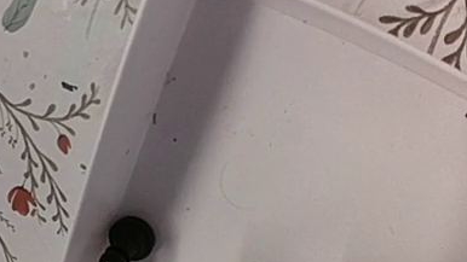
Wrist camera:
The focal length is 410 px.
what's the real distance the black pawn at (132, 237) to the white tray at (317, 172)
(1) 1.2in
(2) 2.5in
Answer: 2
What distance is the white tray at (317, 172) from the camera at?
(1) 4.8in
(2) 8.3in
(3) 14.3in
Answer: 1
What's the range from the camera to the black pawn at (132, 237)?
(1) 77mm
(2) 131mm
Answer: 2
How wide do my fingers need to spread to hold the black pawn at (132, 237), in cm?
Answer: 1.4cm
